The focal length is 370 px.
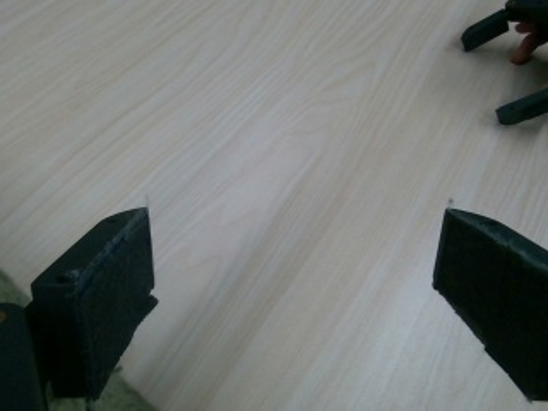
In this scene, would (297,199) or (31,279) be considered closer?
(31,279)

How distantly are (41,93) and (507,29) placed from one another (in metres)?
0.43

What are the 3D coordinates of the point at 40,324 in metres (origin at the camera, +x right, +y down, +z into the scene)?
(-0.041, 0.021, 0.063)

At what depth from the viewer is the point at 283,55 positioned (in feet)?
1.13

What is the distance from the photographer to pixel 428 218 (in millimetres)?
283

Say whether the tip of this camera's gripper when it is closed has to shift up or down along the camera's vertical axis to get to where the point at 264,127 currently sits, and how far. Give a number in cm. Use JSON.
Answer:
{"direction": "up", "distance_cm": 7.1}

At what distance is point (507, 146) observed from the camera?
327 millimetres

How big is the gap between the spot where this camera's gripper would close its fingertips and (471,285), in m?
0.05

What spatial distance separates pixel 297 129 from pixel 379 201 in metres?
0.09

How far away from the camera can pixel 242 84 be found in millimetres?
321

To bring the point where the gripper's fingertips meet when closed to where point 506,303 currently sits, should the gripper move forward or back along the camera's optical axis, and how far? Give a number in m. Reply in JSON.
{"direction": "back", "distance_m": 0.038}

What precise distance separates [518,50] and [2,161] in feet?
1.54

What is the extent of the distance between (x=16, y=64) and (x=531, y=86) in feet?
1.55

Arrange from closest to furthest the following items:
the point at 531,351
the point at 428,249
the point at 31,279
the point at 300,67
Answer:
the point at 531,351
the point at 31,279
the point at 428,249
the point at 300,67

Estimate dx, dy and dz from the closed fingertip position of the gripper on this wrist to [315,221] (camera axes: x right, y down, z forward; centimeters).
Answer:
(2.4, 0.4, 15.6)

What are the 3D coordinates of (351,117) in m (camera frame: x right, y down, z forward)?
(0.066, -0.075, 0.320)

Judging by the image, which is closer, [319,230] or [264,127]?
[319,230]

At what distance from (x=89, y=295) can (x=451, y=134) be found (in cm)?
32.9

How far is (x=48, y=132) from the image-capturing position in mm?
275

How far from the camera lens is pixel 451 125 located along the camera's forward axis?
33.0cm

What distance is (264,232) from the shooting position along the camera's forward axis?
0.855ft

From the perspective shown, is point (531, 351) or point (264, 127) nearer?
point (531, 351)

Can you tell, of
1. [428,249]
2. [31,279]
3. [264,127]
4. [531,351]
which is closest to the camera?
[531,351]

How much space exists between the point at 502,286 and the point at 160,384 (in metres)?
0.19

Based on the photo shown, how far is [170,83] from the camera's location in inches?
12.31

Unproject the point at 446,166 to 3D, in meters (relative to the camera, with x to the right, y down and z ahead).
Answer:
(0.140, -0.032, 0.308)

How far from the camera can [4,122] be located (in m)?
0.27
